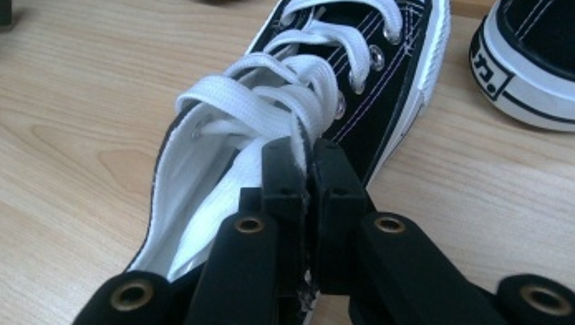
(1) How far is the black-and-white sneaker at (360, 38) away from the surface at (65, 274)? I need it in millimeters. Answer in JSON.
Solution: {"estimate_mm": 179}
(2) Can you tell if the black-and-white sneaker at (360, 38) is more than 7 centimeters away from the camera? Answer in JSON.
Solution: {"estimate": true}
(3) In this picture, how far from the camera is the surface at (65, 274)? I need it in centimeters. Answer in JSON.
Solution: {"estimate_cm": 17.7}
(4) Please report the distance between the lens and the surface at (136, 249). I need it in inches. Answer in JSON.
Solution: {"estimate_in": 7.0}
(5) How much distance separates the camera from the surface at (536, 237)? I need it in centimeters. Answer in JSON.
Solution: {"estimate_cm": 15.5}
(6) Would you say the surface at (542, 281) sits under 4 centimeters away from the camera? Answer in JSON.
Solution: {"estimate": false}
